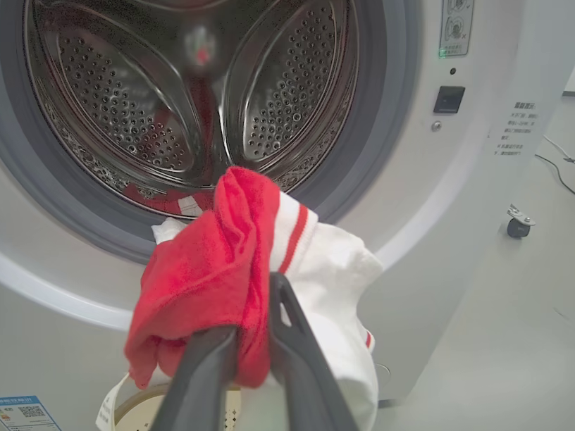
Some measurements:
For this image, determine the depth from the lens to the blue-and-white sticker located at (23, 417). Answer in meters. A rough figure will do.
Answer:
0.36 m
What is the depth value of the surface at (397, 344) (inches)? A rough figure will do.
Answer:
16 in
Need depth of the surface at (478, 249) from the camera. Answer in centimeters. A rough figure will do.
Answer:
35 cm
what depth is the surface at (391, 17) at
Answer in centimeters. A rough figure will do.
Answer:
22 cm
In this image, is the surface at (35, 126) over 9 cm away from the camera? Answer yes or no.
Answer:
Yes
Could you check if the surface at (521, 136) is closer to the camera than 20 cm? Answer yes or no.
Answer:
No
